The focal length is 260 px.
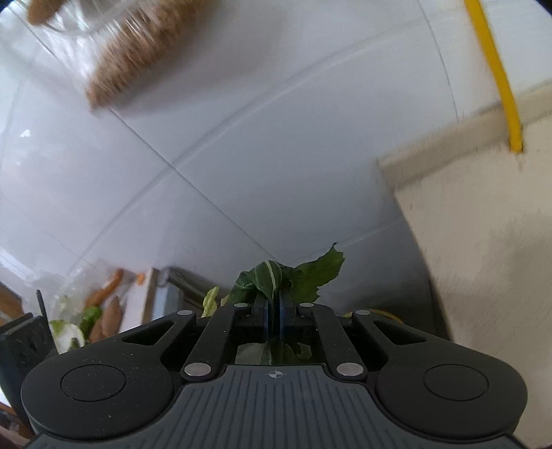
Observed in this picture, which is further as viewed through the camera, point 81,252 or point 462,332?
point 81,252

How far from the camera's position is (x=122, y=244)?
35.9 cm

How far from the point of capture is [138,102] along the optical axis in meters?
0.203

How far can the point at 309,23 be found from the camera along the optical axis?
0.527ft

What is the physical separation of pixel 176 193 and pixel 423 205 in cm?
28.4

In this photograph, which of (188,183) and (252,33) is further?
(188,183)

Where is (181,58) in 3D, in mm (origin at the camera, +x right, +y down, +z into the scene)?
(-84, -156, 177)

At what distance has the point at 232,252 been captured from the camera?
15.05 inches

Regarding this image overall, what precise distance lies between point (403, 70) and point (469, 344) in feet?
0.814

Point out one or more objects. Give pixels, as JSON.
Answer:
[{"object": "pale leaf", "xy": [211, 301]}]

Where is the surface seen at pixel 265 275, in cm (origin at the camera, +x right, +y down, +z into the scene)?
(-0.6, 2.1, 12.7)

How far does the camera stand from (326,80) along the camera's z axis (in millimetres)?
202

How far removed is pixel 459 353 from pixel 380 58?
0.237 metres

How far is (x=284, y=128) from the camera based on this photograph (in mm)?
239

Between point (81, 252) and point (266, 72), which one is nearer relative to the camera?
point (266, 72)

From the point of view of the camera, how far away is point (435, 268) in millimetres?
201

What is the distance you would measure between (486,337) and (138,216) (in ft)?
1.354

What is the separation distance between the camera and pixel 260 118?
0.756 feet
